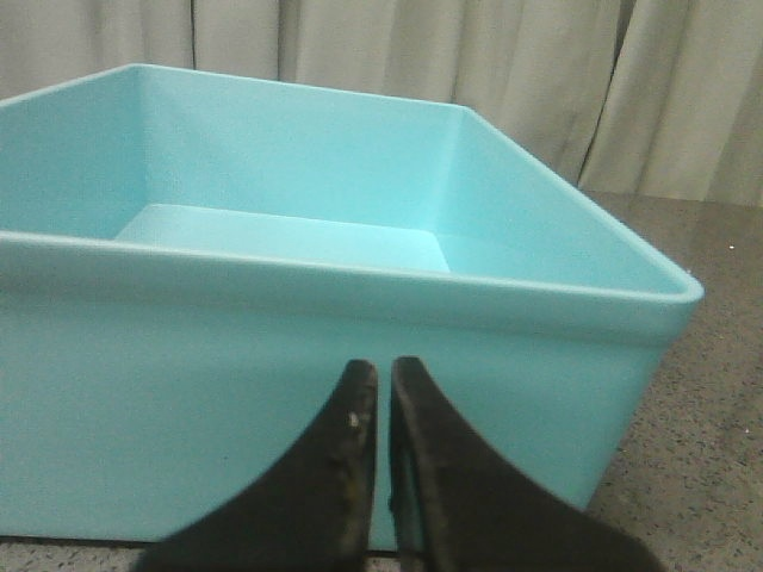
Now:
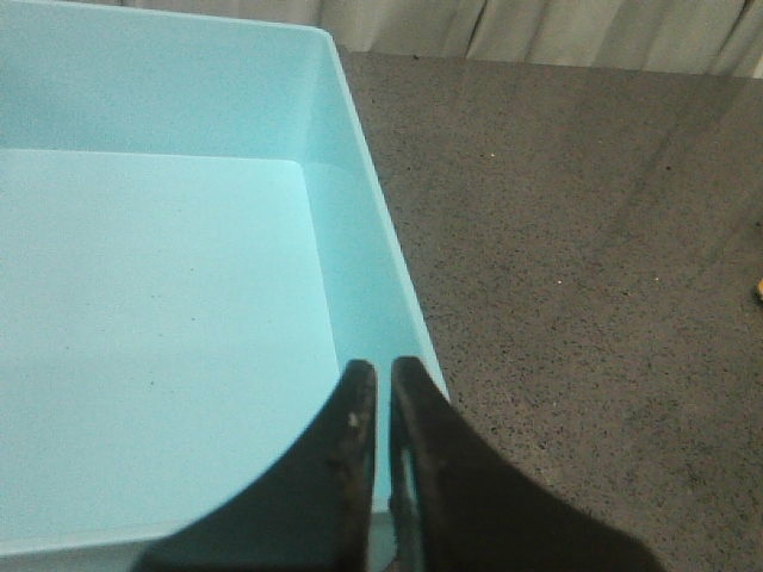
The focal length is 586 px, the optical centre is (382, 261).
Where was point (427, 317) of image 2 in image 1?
[579, 349]
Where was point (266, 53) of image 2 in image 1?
[410, 127]
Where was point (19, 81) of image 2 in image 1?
[205, 151]
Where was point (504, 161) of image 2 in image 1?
hidden
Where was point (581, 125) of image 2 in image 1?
[707, 235]
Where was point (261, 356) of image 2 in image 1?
hidden
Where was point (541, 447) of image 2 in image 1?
[744, 465]
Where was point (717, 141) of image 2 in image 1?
out of view
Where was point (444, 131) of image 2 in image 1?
hidden
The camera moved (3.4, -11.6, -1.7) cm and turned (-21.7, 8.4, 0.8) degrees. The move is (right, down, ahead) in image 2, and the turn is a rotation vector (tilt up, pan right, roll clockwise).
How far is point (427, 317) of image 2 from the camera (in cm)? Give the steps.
Same point in image 1: (579, 349)
Lens distortion: small
With the camera's turn undone = (579, 349) rotated by (21.7, -8.4, -0.8) degrees = (488, 122)
Parallax in y = 122 - 317 = -195 px
Pixels from centre = 122 - 261 = -139 px
Depth = (focal length * move down - pixels from centre * move ahead) / parallax = (586 * (-11.6) - (-139) * (-1.7)) / (-195) = (-6797.6 - 236.3) / (-195) = -7033.9 / (-195) = 36.1 cm
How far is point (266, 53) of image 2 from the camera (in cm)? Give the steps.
Same point in image 1: (410, 127)
Lens distortion: small
With the camera's turn undone = (410, 127) rotated by (21.7, -8.4, -0.8) degrees = (316, -144)
Parallax in y = -144 - 53 = -197 px
Pixels from centre = -144 - 261 = -405 px
Depth = (focal length * move down - pixels from centre * move ahead) / parallax = (586 * (-11.6) - (-405) * (-1.7)) / (-197) = (-6797.6 - 688.5) / (-197) = -7486.1 / (-197) = 38.0 cm
